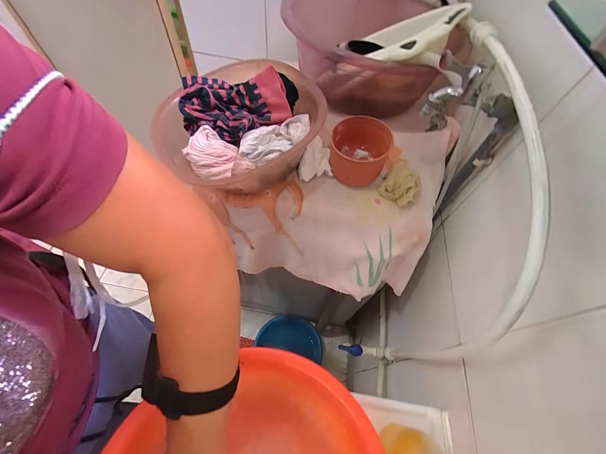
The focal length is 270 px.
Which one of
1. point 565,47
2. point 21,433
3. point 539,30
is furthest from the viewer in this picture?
point 539,30

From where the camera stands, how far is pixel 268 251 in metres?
0.58

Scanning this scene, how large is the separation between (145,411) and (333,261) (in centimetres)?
37.2

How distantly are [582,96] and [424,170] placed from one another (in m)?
0.26

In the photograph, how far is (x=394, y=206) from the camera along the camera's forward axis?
490mm

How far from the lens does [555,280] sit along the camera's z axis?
0.33 metres

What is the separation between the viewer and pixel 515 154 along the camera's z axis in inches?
16.33

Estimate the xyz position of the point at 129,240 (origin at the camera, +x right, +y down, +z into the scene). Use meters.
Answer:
(-0.114, 0.009, 0.176)

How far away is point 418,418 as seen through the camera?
1.506 feet

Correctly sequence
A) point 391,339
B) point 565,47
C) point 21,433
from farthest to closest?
point 391,339, point 565,47, point 21,433

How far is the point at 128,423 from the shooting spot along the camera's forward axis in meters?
0.36

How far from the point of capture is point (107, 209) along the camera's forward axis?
0.533 ft

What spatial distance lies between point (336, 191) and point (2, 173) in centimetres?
42.5

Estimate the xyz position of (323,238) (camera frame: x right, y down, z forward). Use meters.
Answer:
(0.039, 0.023, 0.514)

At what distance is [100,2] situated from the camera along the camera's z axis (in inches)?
31.78

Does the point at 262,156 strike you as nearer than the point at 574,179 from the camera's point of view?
No

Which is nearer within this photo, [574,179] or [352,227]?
[574,179]

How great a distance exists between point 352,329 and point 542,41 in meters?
1.07

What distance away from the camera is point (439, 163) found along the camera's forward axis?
1.790ft

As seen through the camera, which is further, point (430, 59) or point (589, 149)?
point (430, 59)

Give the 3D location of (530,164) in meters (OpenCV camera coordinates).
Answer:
(0.248, -0.068, 0.292)

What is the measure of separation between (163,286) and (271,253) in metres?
0.39

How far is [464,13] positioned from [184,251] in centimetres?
63.5
